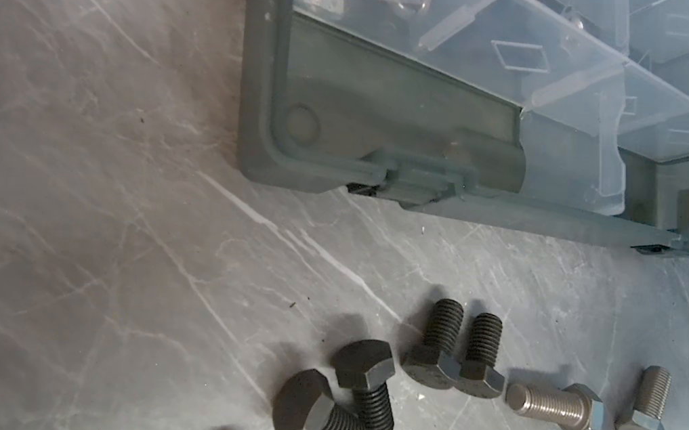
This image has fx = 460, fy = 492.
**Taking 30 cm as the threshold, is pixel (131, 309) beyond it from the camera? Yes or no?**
no

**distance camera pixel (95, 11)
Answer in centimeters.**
15.4 cm

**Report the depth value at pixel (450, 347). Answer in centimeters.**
18.7 cm

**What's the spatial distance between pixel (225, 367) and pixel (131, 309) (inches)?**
1.4 in

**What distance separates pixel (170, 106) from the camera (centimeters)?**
16.1 cm

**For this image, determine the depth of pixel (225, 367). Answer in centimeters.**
15.7 cm

